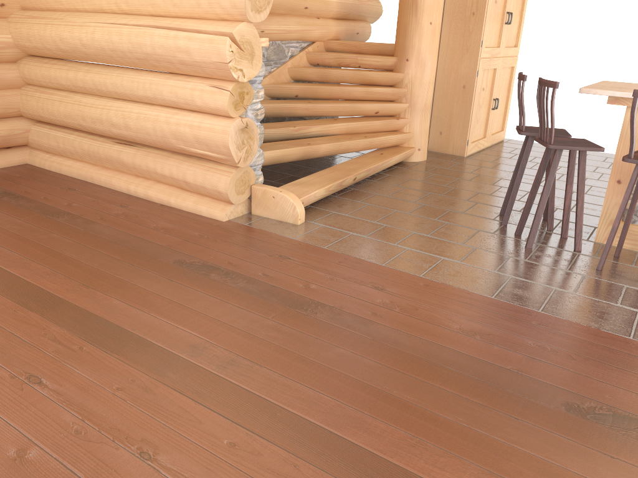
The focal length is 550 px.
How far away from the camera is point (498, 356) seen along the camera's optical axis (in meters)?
2.98

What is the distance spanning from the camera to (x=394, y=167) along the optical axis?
6952mm

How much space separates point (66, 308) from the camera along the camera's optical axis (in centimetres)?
326

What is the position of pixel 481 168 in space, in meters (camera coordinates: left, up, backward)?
(-2.11, 0.91, -7.14)

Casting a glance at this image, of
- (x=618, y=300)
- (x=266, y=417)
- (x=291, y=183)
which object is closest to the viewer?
(x=266, y=417)

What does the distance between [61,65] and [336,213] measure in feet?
10.6

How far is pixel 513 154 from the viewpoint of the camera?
26.5ft

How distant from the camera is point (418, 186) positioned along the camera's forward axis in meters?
6.17

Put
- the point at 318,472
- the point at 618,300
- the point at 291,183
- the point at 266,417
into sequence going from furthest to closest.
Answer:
the point at 291,183 → the point at 618,300 → the point at 266,417 → the point at 318,472

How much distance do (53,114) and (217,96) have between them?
240 centimetres

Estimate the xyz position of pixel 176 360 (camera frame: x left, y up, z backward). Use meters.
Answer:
(0.73, -0.62, -2.81)

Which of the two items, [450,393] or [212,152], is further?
[212,152]

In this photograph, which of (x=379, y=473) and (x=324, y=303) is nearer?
(x=379, y=473)

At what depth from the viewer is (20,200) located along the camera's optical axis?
5.08m

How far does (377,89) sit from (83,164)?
3.58 m

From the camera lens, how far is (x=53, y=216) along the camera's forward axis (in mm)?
4726

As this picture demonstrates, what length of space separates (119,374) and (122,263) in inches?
53.8

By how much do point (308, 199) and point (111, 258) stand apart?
1.81m

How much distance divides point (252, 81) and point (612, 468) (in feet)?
12.4

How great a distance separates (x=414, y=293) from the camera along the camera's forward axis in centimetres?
365

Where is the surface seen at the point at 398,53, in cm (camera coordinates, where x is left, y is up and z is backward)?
(-100, 234, -698)

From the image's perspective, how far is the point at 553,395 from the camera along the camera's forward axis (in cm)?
268

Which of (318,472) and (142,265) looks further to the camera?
(142,265)
